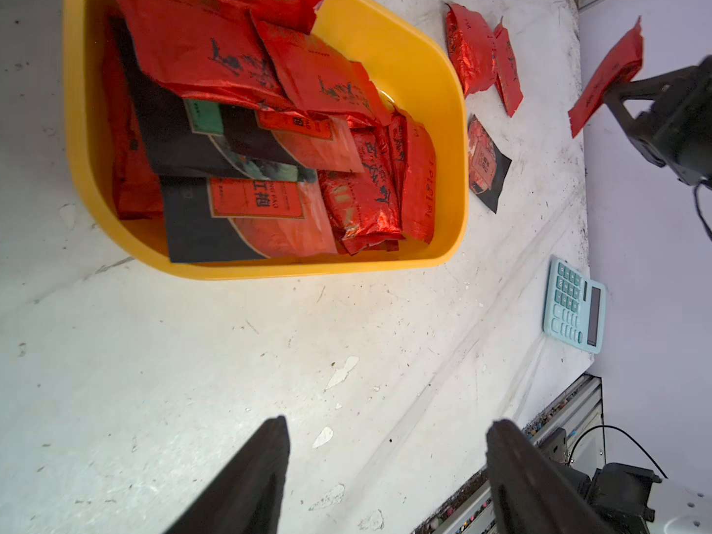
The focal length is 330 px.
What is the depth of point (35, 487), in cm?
15.5
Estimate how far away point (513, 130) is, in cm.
47.2
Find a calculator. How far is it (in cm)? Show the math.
Pixel: (574, 307)
Endpoints: (571, 345), (580, 272)
Size in the image = sqrt((580 - 571)^2 + (345 - 272)^2) = 74 px
Real size: about 11.9 cm
Depth = focal length * real size / size in the image = 330 * 11.9 / 74 = 53.1 cm
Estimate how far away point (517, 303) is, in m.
0.471
